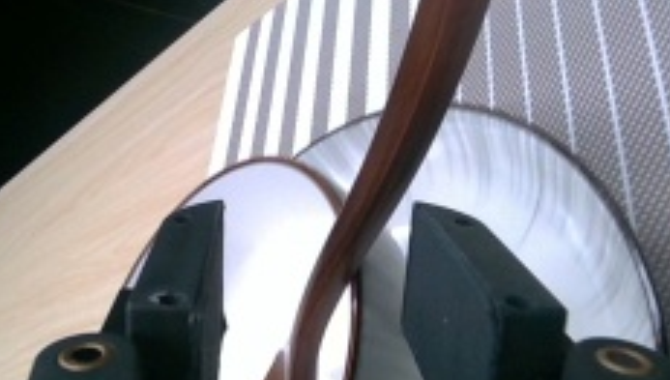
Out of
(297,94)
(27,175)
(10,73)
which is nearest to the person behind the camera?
(297,94)

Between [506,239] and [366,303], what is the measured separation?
3.58 inches

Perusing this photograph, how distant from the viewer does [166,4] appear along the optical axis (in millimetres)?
1489

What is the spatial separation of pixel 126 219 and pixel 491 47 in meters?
0.268

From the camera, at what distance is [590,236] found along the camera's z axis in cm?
16.2

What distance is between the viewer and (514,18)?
9.45 inches

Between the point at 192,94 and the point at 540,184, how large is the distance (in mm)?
294

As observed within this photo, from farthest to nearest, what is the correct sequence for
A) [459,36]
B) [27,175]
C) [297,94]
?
[27,175] > [297,94] > [459,36]

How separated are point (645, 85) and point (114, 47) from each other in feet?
4.852

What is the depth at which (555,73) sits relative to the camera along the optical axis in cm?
21.6

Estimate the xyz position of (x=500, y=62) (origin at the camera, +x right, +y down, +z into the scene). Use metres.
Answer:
(0.058, -0.046, 0.236)

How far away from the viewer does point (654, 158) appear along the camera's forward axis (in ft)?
0.593

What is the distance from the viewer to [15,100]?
137.0cm

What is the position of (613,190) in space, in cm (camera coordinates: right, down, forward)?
(7.6, 0.0, 18.5)

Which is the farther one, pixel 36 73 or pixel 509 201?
pixel 36 73

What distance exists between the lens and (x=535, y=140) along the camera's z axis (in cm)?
17.2

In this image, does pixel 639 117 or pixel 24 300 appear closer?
pixel 639 117

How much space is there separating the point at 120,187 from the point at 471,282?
40.2 centimetres

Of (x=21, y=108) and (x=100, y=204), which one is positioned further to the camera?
(x=21, y=108)

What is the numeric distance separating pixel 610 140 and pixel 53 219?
461 millimetres

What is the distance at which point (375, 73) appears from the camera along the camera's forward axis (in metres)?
0.285

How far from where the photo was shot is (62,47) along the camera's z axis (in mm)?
1453

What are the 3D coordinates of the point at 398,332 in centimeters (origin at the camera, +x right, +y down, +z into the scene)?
(1.1, 2.6, 11.8)
